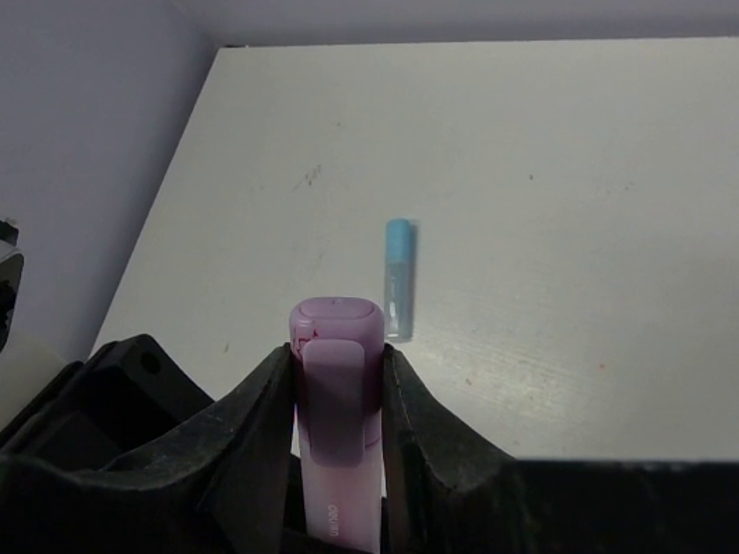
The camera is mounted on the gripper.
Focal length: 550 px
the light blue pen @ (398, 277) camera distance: 52.3 cm.
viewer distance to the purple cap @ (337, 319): 13.5 cm.
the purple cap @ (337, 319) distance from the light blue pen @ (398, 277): 39.0 cm.
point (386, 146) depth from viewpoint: 59.5 cm.
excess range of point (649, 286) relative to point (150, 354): 25.1 cm.
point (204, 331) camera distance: 63.0 cm.
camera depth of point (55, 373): 17.9 cm.
